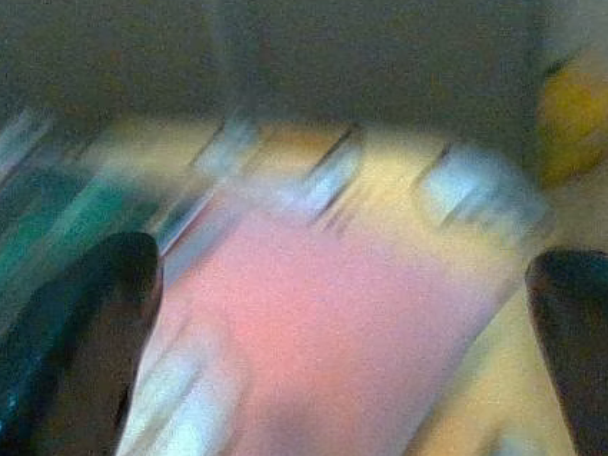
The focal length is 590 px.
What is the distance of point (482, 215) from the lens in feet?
1.60

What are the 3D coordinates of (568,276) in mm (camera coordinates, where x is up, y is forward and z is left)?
(-8, 91, -41)

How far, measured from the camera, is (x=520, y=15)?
3.280ft

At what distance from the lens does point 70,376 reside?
0.222 ft

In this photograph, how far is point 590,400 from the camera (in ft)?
0.27

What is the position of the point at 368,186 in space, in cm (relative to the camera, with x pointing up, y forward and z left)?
(3.5, 49.3, -5.5)

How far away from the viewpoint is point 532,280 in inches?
4.01

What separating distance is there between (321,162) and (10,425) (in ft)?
1.59

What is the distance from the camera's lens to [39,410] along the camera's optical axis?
0.06 metres

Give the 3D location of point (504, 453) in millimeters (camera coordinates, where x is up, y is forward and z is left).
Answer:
(-122, 315, -108)

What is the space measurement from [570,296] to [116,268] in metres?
0.07

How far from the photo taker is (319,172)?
519 mm

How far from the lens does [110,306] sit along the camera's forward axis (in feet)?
0.26

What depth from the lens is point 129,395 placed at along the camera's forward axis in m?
0.09
